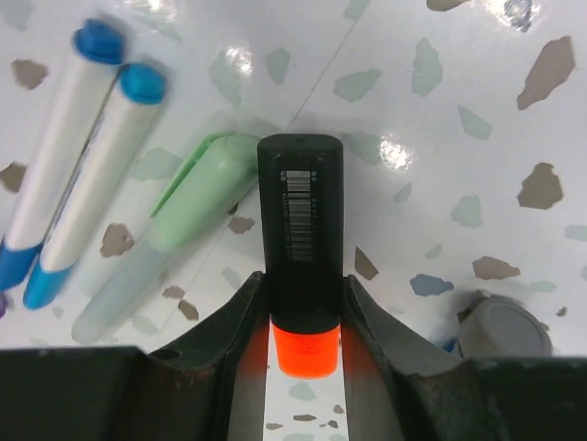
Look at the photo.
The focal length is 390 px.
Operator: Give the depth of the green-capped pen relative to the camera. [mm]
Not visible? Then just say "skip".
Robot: 132 mm
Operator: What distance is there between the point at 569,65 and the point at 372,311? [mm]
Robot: 91 mm
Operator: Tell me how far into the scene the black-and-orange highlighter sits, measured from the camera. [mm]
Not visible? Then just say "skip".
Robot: 114 mm
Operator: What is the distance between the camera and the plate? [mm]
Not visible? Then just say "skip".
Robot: skip
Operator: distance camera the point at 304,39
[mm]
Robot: 110 mm
